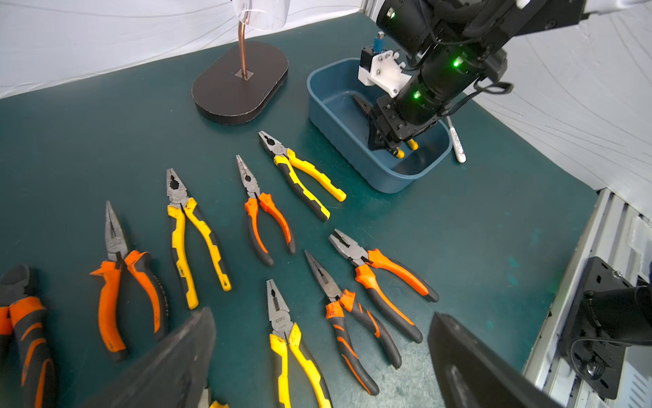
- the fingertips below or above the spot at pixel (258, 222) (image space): below
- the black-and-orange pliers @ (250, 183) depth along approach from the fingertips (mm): 237
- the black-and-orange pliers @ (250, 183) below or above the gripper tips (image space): above
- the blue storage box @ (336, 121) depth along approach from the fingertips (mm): 294
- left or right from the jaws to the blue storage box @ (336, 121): right
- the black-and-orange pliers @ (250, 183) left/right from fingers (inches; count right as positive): -4
